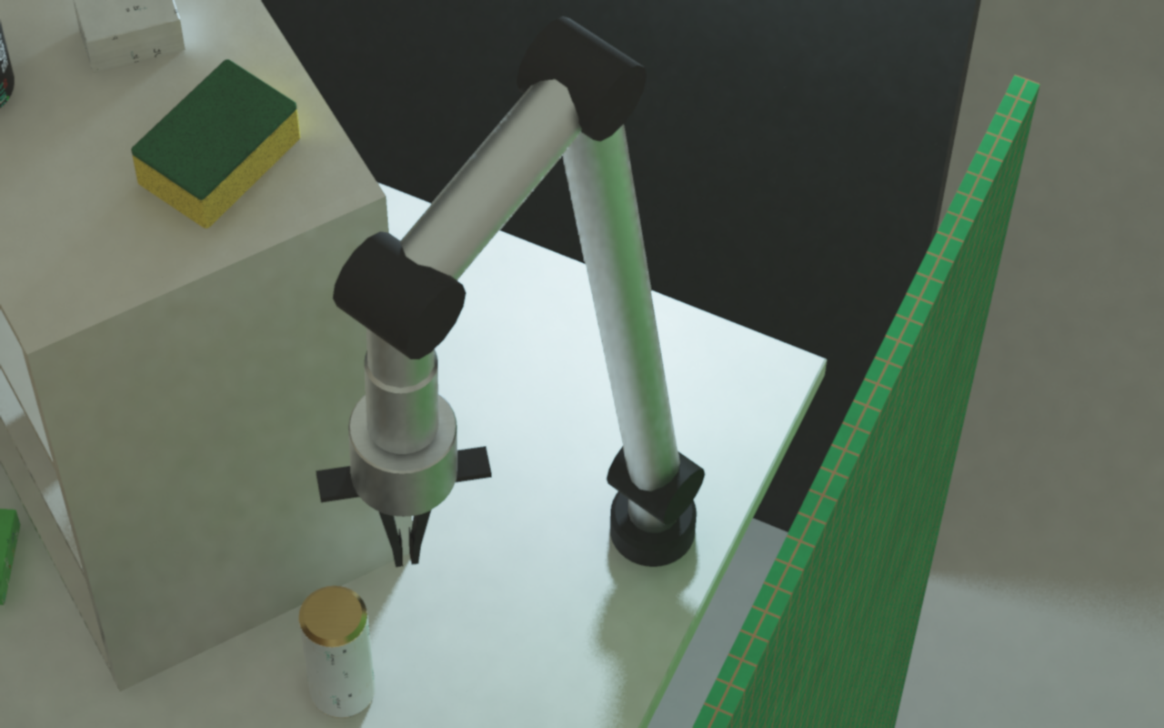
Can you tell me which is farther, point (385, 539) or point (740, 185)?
point (740, 185)

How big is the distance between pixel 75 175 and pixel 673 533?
63.9 centimetres

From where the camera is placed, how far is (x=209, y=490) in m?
2.251

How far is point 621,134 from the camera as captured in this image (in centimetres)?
190.5

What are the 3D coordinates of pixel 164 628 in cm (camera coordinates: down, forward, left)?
(21.0, 238.1, 33.2)

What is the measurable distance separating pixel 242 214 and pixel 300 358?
15.5cm

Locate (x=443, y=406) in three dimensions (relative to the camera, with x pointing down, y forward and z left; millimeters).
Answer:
(27, 1945, 90)

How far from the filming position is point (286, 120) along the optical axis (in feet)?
6.755

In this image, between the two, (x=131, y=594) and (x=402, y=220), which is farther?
(x=402, y=220)

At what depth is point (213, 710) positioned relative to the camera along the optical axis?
241.7 centimetres

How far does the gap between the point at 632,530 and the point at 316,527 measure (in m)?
0.268

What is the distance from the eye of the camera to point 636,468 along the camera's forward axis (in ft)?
7.775

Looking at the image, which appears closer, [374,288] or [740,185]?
[374,288]

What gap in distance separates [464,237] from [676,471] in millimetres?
631

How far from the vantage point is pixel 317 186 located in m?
2.071

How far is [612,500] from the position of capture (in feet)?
8.162

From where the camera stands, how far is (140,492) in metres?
2.203

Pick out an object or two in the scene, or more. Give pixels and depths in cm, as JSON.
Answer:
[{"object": "can", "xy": [337, 651], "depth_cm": 231.0}]
